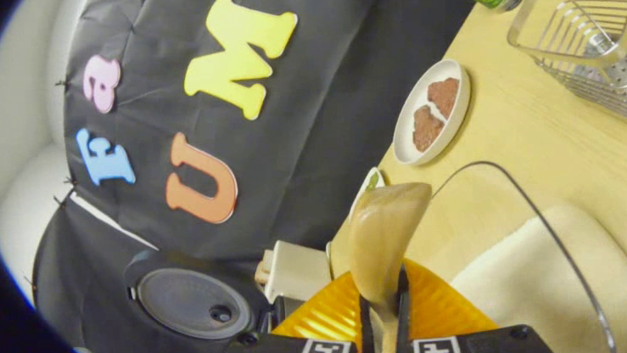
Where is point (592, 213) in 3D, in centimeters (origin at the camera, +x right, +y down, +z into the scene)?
(19.1, 3.7, 11.4)

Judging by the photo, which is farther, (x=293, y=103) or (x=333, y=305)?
(x=293, y=103)

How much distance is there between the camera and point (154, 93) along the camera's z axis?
2.525ft

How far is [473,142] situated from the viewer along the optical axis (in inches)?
11.91

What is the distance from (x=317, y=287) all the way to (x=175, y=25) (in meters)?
0.953

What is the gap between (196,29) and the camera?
2.229 feet

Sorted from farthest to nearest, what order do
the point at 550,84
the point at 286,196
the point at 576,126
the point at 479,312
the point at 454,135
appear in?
the point at 286,196
the point at 454,135
the point at 550,84
the point at 576,126
the point at 479,312

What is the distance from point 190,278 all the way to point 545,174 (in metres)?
0.474

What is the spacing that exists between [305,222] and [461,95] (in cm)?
69.6

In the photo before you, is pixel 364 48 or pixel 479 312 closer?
pixel 479 312

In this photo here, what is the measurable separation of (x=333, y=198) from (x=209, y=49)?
65.9cm

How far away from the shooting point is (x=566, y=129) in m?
0.157

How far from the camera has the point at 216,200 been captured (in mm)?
893

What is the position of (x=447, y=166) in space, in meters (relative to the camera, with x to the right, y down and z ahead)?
(0.186, -0.014, 0.347)

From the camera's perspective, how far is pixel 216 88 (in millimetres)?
758

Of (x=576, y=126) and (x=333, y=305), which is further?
(x=576, y=126)

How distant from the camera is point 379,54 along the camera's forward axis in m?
0.619

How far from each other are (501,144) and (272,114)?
645mm

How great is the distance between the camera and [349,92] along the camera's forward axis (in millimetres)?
691

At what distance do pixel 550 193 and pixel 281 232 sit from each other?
838 millimetres

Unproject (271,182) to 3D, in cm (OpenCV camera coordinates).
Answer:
(-13.5, 2.1, 85.6)

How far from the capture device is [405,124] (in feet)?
1.660

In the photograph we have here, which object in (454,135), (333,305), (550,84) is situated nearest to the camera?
(333,305)
